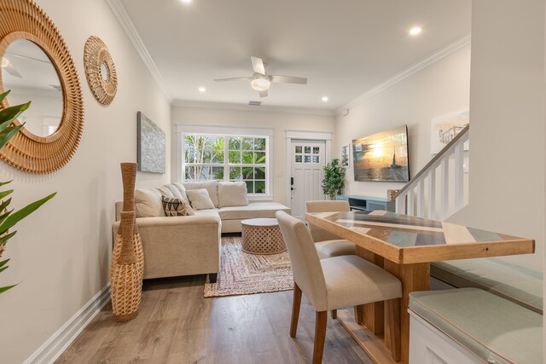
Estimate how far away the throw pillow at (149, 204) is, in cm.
253.5
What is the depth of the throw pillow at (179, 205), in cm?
267.2
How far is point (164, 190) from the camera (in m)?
3.483
